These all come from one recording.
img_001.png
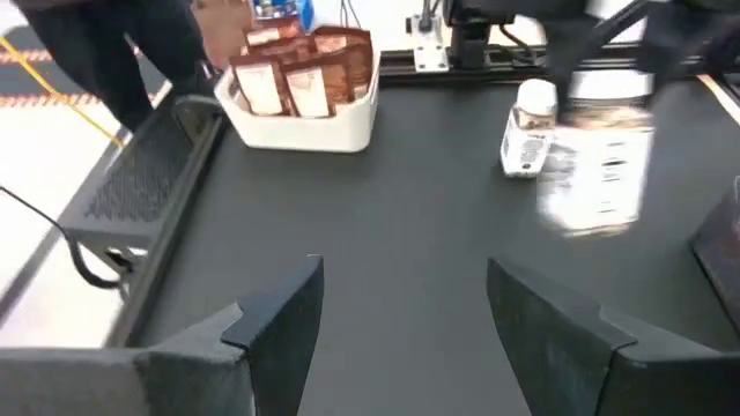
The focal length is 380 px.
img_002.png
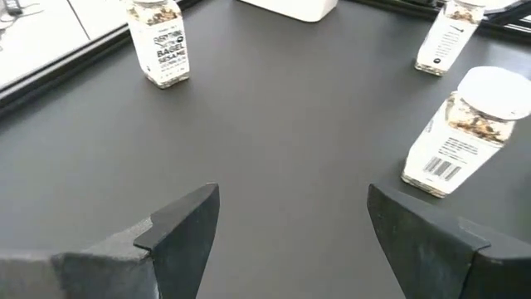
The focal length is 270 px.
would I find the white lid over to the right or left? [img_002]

Right

